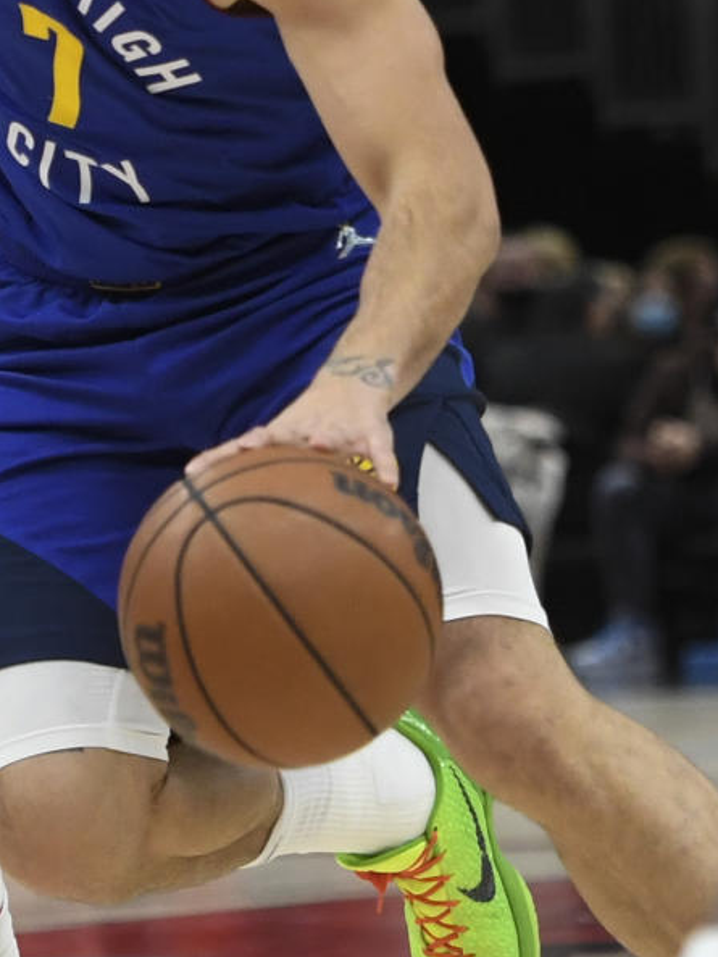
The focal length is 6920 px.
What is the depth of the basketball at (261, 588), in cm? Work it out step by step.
Endpoints: (283, 444), (283, 771)
Actual size ≈ 30.2 cm
Size in the image = 771 - 444 = 327 px
Distance from the camera = focal length * actual size / size in the image = 6920 * 30.2 / 327 = 639.1 cm
